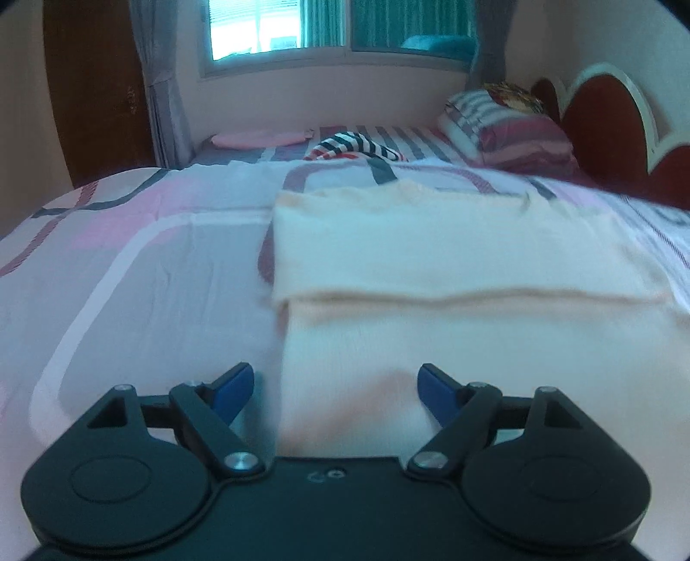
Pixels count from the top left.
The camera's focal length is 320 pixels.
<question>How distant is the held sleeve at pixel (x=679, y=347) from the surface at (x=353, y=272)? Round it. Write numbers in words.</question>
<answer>Held sleeve not found</answer>
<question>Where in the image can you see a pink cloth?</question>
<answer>(x=259, y=138)</answer>
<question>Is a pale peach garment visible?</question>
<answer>Yes</answer>
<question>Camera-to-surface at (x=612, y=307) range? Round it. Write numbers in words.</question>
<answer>Nineteen centimetres</answer>
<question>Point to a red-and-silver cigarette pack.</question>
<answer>Can't see any red-and-silver cigarette pack</answer>
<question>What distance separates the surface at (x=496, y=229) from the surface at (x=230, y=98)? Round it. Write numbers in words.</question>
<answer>One hundred seventy-five centimetres</answer>
